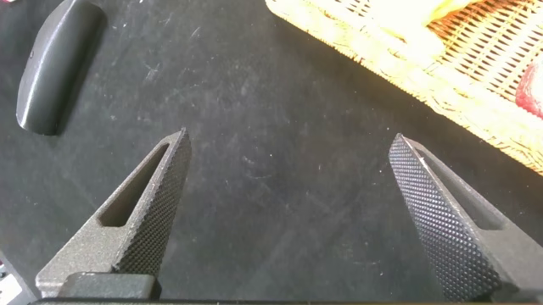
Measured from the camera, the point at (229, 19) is 308 mm away.
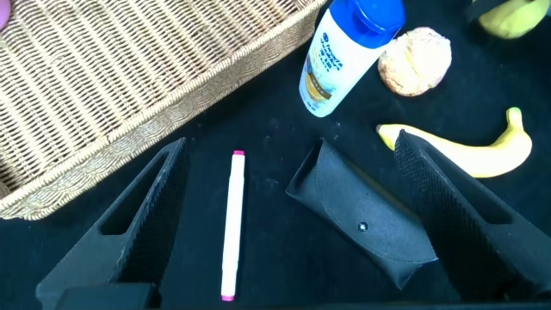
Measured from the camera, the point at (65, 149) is 293 mm away.
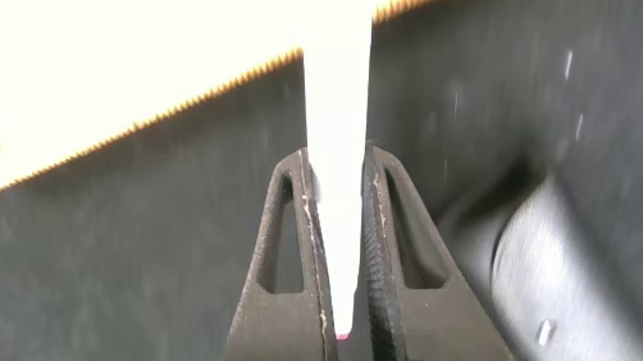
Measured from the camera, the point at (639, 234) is 266 mm away.
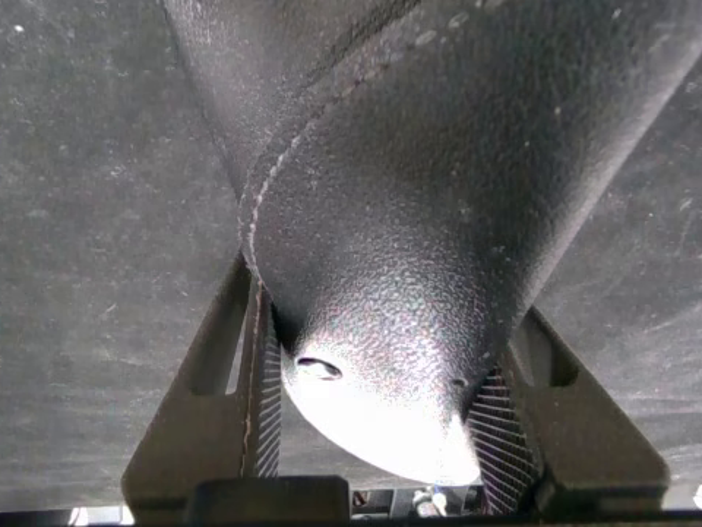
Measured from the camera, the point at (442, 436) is 115 mm away.
